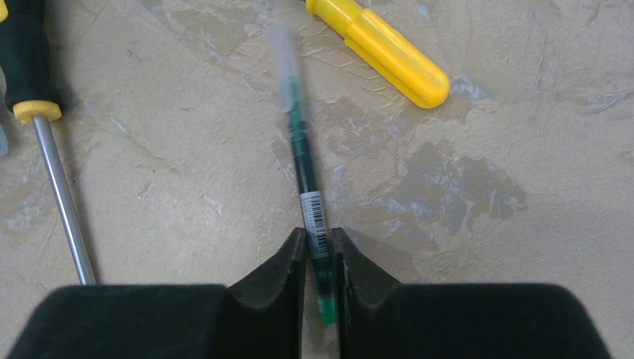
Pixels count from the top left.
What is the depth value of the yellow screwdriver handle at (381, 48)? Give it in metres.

I'd say 0.149 metres.

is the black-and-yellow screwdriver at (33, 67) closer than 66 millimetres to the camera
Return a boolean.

false

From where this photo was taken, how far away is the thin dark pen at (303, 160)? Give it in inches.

6.0 inches from the camera.

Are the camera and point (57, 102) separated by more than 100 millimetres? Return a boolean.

true

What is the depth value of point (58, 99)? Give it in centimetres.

Somewhere near 15.4 centimetres.

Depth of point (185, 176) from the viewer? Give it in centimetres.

That's 15.8 centimetres.

